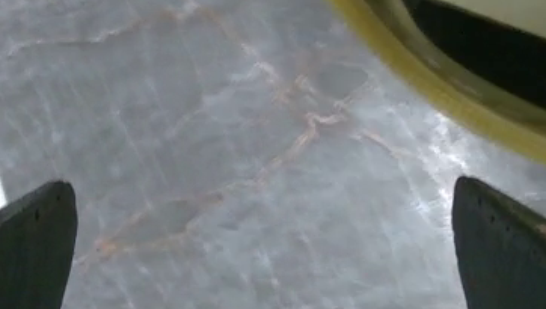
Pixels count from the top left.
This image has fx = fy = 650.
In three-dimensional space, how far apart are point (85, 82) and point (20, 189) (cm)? 7.2 cm.
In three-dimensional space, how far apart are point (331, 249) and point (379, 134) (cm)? 5.4 cm.
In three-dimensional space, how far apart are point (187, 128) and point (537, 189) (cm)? 13.8 cm.
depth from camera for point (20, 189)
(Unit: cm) 31.8 cm.
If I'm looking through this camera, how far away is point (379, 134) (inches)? 9.7 in.
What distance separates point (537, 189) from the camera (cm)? 23.3 cm.
